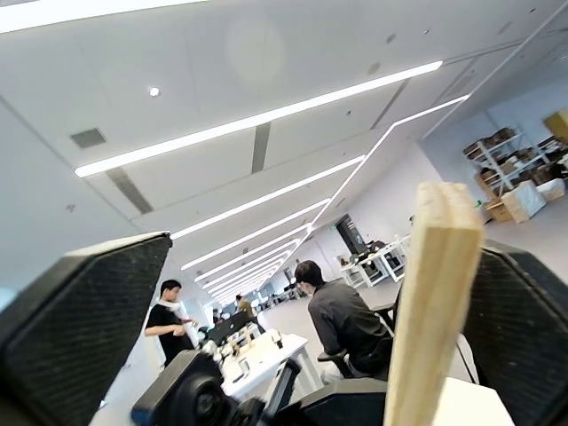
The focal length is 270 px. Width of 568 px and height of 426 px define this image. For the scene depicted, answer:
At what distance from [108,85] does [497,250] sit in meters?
2.242

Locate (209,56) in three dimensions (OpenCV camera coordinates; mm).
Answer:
(-594, -1152, 1845)

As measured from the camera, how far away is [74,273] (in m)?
0.061

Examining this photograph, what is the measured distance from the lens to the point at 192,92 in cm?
202.7

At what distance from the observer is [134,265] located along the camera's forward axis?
76 millimetres

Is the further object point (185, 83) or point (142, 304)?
point (185, 83)

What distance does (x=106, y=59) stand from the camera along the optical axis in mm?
1569

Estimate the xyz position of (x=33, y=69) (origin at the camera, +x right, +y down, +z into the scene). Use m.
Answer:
(-1.427, -0.844, 1.438)

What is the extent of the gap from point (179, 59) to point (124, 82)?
38.4 cm

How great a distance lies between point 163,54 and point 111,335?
212.1cm

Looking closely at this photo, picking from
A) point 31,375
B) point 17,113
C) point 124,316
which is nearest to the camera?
point 31,375

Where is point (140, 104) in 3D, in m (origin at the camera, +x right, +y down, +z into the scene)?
(-1.101, -0.857, 1.916)

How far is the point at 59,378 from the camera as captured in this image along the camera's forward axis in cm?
5.6

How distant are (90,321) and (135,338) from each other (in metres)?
0.017

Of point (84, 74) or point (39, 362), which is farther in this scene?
point (84, 74)

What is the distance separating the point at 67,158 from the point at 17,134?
34.4 centimetres

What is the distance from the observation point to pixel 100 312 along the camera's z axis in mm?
66

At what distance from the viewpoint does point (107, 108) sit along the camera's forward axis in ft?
6.026

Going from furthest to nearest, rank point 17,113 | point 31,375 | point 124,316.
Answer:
point 17,113
point 124,316
point 31,375

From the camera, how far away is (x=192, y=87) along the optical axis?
1983 millimetres

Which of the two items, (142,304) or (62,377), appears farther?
(142,304)

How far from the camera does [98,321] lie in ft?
0.215
